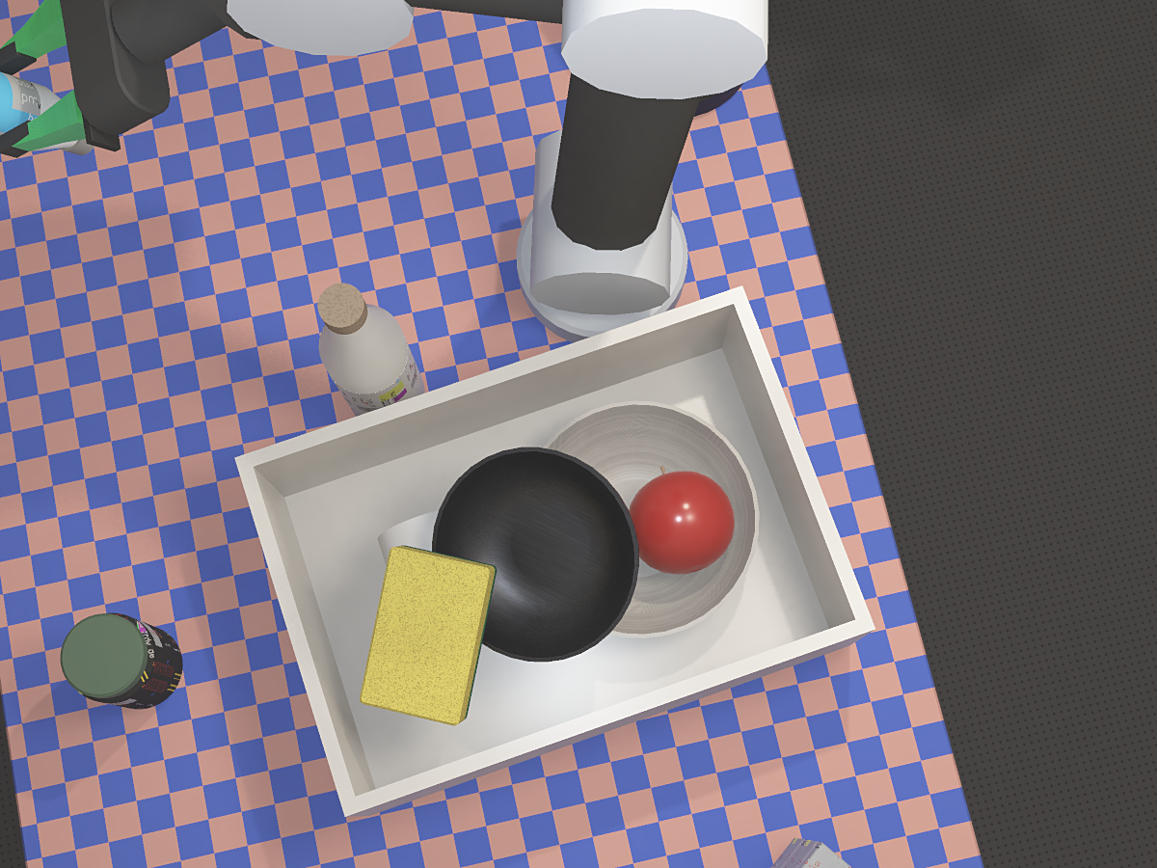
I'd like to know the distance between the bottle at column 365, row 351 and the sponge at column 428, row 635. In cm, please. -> 19.7
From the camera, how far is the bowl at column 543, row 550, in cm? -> 116.4
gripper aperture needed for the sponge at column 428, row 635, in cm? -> 7.5
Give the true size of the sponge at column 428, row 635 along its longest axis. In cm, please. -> 11.2
